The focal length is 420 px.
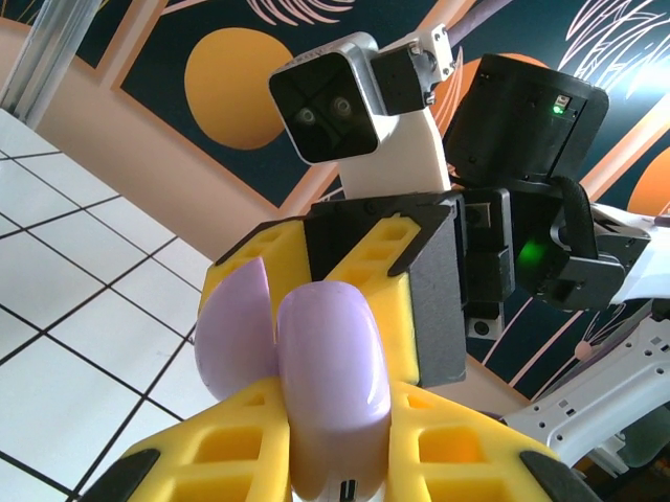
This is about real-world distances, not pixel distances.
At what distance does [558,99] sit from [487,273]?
4.25 inches

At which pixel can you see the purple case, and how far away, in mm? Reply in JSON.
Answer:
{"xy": [335, 366], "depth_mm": 72}

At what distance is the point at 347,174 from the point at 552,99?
0.109 meters

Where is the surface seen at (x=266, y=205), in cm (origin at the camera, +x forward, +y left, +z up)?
(68.5, 11.0, 7.9)

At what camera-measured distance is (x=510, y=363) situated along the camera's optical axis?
74.7 centimetres

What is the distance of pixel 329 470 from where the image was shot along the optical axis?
0.231 ft

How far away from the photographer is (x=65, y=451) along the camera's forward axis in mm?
286

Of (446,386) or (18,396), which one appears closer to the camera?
(18,396)

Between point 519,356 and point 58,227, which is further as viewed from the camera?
point 519,356

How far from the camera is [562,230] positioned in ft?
0.780

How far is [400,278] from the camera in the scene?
0.109m

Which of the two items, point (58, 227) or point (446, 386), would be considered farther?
point (446, 386)

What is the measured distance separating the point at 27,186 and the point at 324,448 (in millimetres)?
556

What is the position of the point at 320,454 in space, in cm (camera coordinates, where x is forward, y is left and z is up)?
(7.0, 0.2, -3.4)

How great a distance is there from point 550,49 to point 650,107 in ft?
0.593

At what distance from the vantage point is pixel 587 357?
2.391 feet

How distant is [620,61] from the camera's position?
60.7 cm

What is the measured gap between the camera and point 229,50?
24.24 inches
